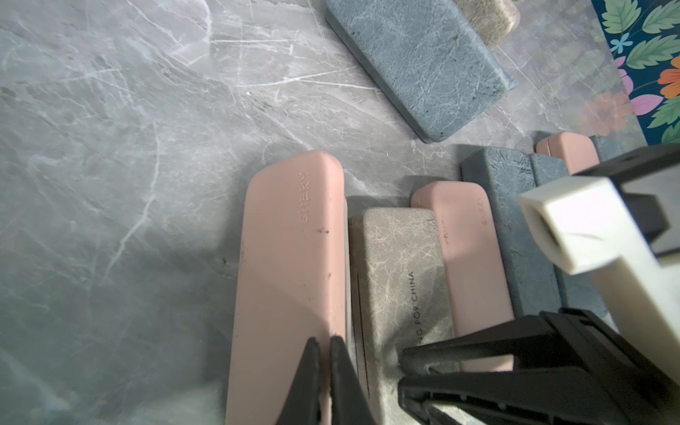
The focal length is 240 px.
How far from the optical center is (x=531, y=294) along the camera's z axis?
20.3cm

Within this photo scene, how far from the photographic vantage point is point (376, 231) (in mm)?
166

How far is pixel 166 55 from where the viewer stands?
17.4 cm

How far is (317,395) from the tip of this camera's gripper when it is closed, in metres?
0.027

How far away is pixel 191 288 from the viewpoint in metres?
0.150

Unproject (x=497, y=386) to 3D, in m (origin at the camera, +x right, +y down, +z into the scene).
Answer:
(0.071, 0.068, 0.100)

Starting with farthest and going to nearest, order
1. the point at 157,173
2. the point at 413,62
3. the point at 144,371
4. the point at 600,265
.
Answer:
the point at 413,62
the point at 157,173
the point at 144,371
the point at 600,265

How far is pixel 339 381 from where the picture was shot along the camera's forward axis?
68 millimetres

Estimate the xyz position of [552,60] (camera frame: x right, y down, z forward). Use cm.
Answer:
(35.1, -22.6, 37.4)

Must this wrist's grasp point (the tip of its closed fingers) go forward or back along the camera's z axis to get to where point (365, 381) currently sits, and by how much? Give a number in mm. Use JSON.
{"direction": "back", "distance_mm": 25}

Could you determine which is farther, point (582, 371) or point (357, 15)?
point (357, 15)

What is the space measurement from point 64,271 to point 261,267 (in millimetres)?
116

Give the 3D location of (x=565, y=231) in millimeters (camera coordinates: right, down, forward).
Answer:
(94, 6, 94)

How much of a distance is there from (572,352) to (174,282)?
0.687 ft

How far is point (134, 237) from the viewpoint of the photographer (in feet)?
0.478

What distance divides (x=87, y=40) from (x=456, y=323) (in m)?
0.314

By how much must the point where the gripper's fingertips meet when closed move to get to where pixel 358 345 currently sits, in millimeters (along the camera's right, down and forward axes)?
(19, 32, 63)

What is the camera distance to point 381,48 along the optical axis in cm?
19.8

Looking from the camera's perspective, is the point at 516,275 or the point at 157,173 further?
the point at 516,275

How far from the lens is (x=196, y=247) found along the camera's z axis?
0.510ft

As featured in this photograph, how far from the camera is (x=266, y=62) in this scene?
0.200m

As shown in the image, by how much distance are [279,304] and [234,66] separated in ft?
0.586

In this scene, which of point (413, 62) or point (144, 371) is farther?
point (413, 62)

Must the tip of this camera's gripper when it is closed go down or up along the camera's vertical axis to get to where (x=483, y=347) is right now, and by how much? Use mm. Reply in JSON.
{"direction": "down", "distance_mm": 18}

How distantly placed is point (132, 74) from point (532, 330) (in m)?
0.285

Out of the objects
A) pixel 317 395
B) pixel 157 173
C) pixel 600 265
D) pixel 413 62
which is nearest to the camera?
pixel 317 395

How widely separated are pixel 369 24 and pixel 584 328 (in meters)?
0.228
